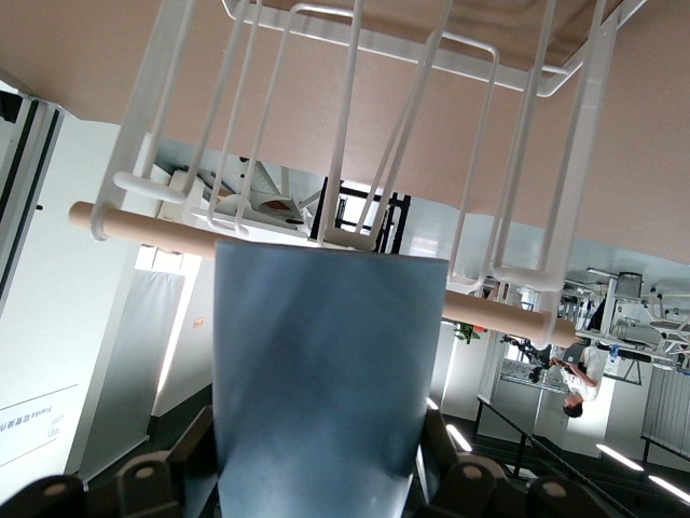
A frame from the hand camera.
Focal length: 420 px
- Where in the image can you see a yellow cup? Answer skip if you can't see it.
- skip
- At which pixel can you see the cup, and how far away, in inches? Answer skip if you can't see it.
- (325, 368), 4.2 in
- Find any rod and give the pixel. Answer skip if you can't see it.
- (140, 228)
